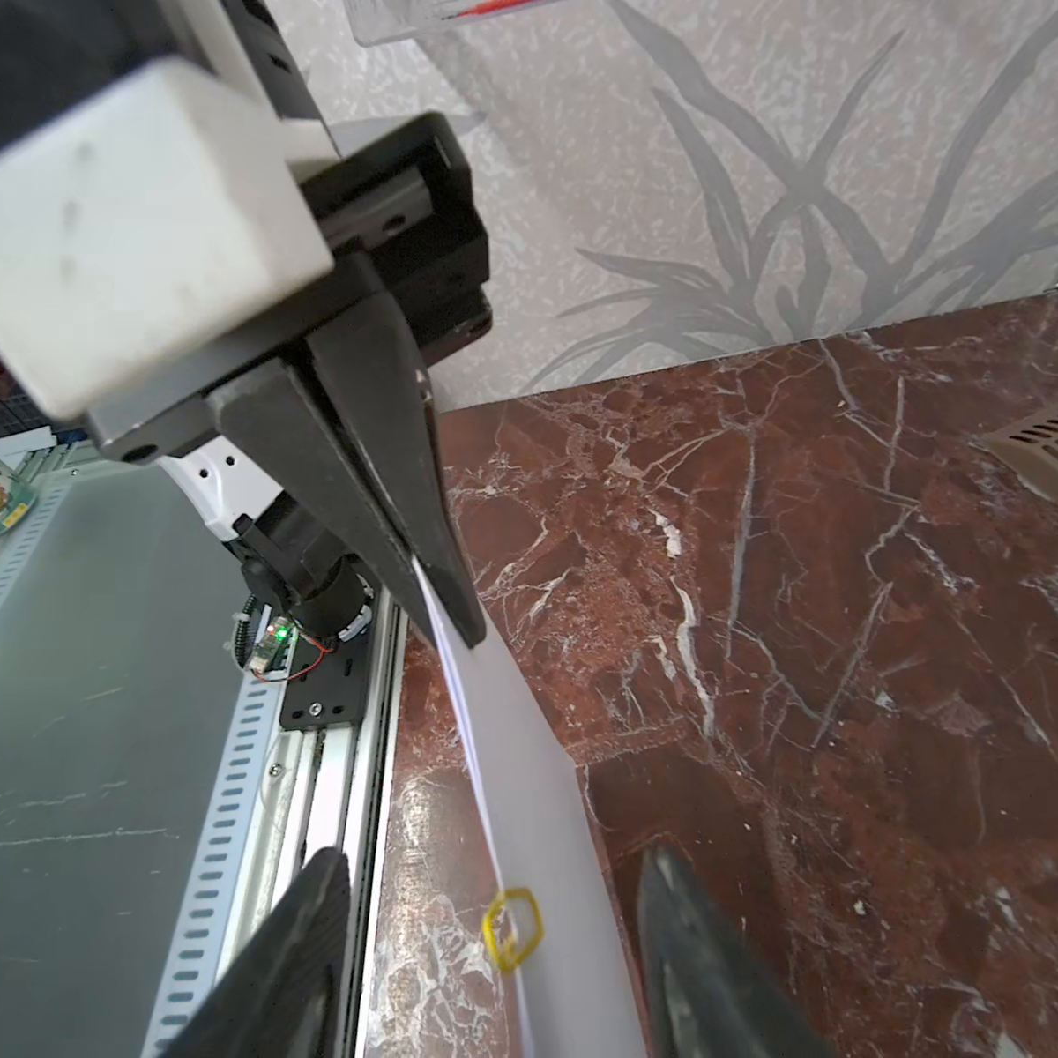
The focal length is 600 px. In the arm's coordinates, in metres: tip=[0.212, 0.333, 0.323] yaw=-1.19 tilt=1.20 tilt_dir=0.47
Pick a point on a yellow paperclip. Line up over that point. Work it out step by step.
Yellow paperclip: at (507, 957)
Going straight down, the gripper lands at: (527, 916)
Offset right in the picture: about -0.004 m
Offset up in the picture: about -0.007 m
Picture right, in the arm's axes = (cos(yaw), sin(yaw)) = (cos(-1.19), sin(-1.19)) = (0.372, -0.928)
Picture up, in the arm's axes = (-sin(yaw), cos(yaw)) = (0.928, 0.372)
Move = offset right * picture right + offset up * picture up = -0.004 * (0.372, -0.928) + (-0.007) * (0.928, 0.372) = (-0.008, 0.001) m
Target = tip + move = (0.212, 0.333) + (-0.008, 0.001) = (0.204, 0.334) m
Length of the move = sqrt((-0.008)^2 + 0.001^2) = 0.008 m
Lined up to begin with (within 0.02 m)? 0.008 < 0.02, so yes
